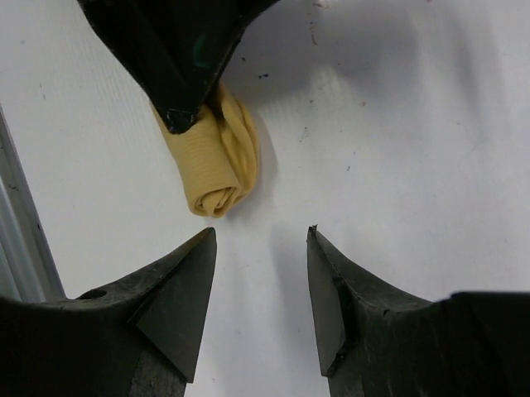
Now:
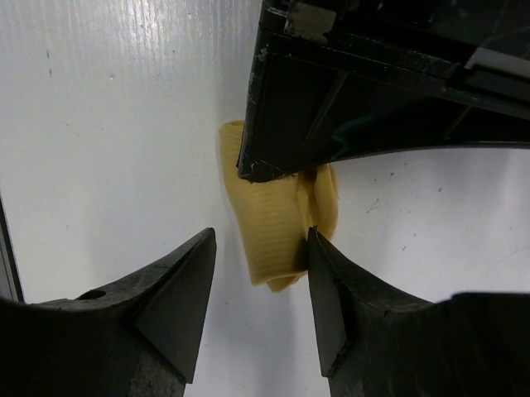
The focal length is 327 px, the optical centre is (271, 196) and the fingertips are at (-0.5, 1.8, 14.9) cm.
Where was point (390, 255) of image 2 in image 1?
[336, 177]
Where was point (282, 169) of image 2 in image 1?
[188, 111]
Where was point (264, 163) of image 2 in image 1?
[173, 110]
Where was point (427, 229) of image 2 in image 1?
[366, 145]
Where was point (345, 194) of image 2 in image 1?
[273, 129]
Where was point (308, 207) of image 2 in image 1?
[234, 146]
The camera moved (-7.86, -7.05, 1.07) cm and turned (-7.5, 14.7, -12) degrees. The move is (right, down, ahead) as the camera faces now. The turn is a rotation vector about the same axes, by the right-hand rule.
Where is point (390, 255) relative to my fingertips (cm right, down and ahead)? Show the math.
Same point in image 1: (336, 177)
Lens distortion: small
With the camera's turn undone = (336, 177) rotated by (7.5, -14.7, 12) degrees = (259, 140)
Shift in x = 259 - 390 = -131 px
Pixels from centre = 259 - 271 = -12 px
Depth = (focal length × move right - pixels from centre × move ahead) / shift = (327 × (-7.86) - (-12) × 1.07) / (-131) = (-2570.22 - (-12.84)) / (-131) = -2557.38 / (-131) = 19.5 cm
Right of the camera = (x - centre x) × depth / focal length = (390 - 271) × 19.5 / 327 = 7.1 cm
Down from the camera = (y - centre y) × depth / focal length = (255 - 196) × 19.5 / 327 = 3.5 cm
From the fingertips = (right, down, depth) - fingertips = (7.1, 3.5, 19.5) - (-0.5, 1.8, 14.9) = (7.6, 1.7, 4.6) cm
Between the fingers? no
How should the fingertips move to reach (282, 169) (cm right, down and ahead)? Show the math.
Same point in image 1: (188, 111)
Lens distortion: small
With the camera's turn undone = (188, 111) rotated by (7.5, -14.7, 12) degrees = (112, 24)
Shift in x = 112 - 282 = -170 px
Pixels from centre = 112 - 271 = -159 px
Depth = (focal length × move right - pixels from centre × move ahead) / shift = (327 × (-7.86) - (-159) × 1.07) / (-170) = (-2570.22 - (-170.13)) / (-170) = -2400.09 / (-170) = 14.1 cm
Right of the camera = (x - centre x) × depth / focal length = (282 - 271) × 14.1 / 327 = 0.5 cm
Down from the camera = (y - centre y) × depth / focal length = (169 - 196) × 14.1 / 327 = -1.2 cm
From the fingertips = (right, down, depth) - fingertips = (0.5, -1.2, 14.1) - (-0.5, 1.8, 14.9) = (1.0, -3.0, -0.8) cm
Between the fingers? no
